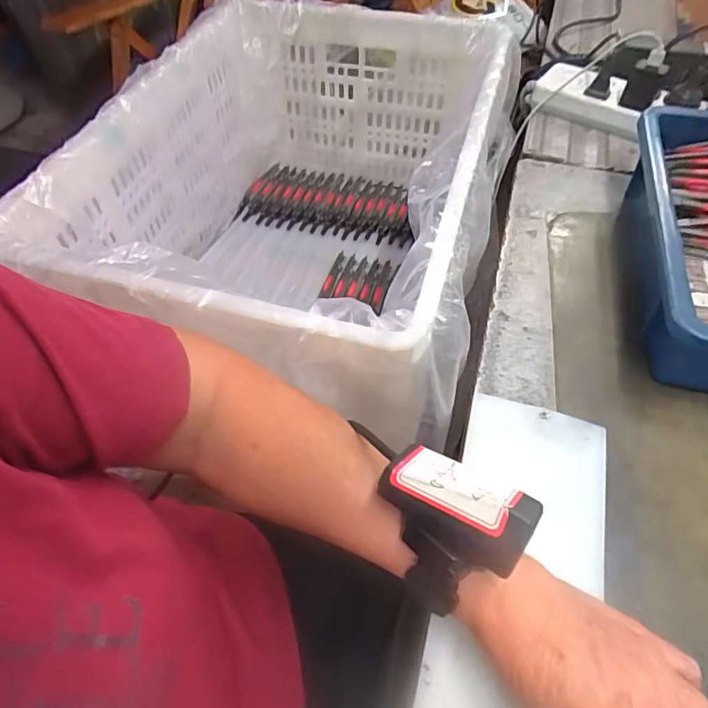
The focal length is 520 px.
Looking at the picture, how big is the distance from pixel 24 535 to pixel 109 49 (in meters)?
1.342

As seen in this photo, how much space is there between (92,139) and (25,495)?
0.379 meters

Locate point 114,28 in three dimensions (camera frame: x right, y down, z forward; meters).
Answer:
(-0.561, -0.760, 1.183)

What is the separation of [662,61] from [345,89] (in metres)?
0.358

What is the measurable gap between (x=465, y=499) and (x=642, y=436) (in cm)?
21.7

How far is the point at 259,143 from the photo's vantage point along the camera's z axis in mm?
704

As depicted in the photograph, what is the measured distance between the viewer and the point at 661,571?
32.4 cm

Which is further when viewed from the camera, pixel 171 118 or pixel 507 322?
pixel 171 118

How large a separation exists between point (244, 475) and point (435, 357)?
13.7cm

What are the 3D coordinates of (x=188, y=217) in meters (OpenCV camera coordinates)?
(-0.210, -0.172, 0.643)

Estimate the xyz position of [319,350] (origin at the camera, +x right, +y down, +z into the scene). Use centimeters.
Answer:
(-2.2, -0.2, 32.7)

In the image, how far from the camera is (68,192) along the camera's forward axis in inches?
17.34

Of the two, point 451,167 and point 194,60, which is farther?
point 194,60

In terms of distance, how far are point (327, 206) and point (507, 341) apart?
0.387 meters

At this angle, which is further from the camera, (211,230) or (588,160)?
(211,230)

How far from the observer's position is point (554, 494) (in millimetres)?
360

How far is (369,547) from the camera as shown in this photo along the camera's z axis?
0.268 metres

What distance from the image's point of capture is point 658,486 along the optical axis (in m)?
0.357

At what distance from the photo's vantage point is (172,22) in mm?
1567

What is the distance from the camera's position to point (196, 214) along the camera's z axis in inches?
25.30

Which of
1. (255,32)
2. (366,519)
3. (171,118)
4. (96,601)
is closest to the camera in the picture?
(96,601)

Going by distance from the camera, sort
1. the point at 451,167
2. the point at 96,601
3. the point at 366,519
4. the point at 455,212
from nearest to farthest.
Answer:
the point at 96,601, the point at 366,519, the point at 455,212, the point at 451,167

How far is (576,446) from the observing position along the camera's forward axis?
14.43 inches
